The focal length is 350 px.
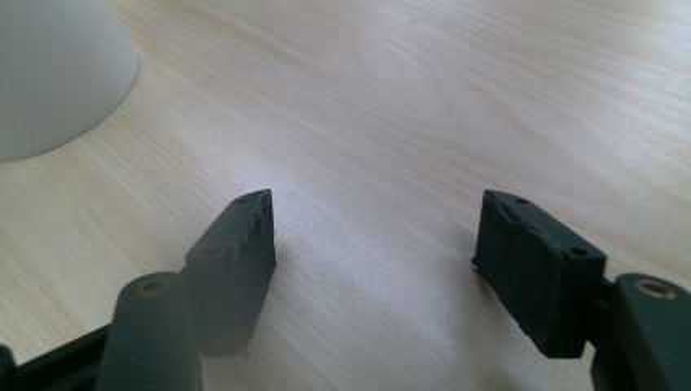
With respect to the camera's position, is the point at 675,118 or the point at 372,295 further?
the point at 675,118

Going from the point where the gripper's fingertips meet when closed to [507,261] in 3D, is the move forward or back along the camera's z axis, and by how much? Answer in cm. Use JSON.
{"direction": "back", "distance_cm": 3.3}

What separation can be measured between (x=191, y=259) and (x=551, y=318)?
0.068 metres

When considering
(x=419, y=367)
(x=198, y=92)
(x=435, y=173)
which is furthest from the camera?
(x=198, y=92)

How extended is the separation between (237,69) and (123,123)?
5.0cm

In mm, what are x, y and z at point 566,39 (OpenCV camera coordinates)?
(100, -70, 158)

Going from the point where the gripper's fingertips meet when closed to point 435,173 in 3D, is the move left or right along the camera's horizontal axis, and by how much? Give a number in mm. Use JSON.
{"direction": "right", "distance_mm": 23}

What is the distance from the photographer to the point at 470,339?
96mm

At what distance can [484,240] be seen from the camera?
0.087 meters

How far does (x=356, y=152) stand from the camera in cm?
12.8

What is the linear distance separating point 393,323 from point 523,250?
0.042m

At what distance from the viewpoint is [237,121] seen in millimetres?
136

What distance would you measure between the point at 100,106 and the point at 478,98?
0.147m

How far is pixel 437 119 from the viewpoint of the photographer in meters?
0.135

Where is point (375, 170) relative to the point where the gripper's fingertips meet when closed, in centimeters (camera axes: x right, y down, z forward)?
(0.2, -1.7, 1.1)

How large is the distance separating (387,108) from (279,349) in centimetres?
9.4

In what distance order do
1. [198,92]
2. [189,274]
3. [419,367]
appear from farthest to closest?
1. [198,92]
2. [419,367]
3. [189,274]

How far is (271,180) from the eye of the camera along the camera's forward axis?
12.2 cm

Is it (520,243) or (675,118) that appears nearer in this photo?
(520,243)

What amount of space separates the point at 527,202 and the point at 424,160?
0.157ft

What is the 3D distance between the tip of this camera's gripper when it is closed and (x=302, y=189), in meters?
0.027

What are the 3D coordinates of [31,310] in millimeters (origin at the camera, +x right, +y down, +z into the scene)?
(-89, 33, 100)

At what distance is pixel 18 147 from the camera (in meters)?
0.123

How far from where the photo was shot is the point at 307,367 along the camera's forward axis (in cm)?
9.3

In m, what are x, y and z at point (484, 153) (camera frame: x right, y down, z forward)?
(0.051, -0.015, 0.127)

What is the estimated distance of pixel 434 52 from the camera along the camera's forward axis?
0.154 metres
